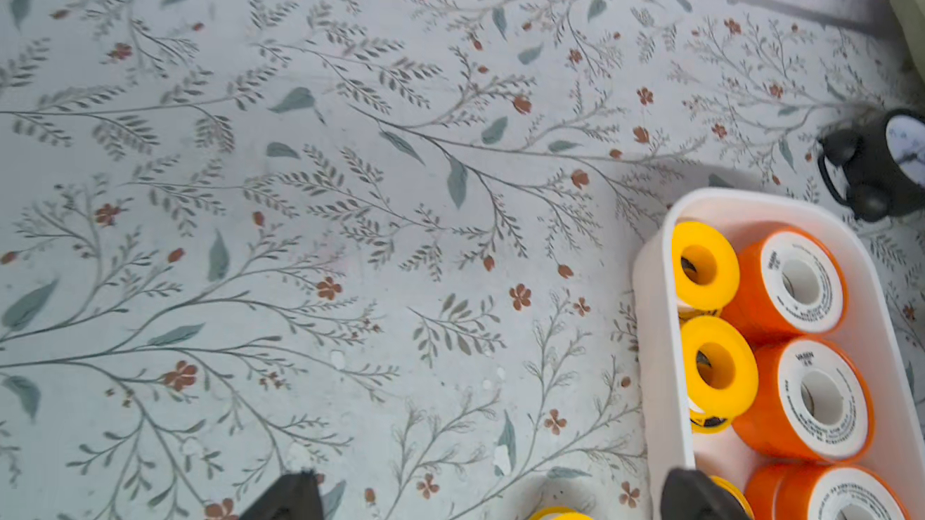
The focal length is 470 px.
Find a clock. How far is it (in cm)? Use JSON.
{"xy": [895, 158], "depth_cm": 41.8}
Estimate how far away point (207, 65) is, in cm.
33.2
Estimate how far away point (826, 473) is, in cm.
27.6
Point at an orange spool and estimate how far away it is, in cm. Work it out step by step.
Pixel: (787, 301)
Edge pixels: (737, 291), (840, 273)
Size in pixels = √((840 - 737)² + (291 - 273)²) = 105 px
Actual size ≈ 7.4 cm
Distance = focal length · actual size / size in pixels = 470 · 7.4 / 105 = 33.1 cm
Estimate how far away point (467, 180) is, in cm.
34.6
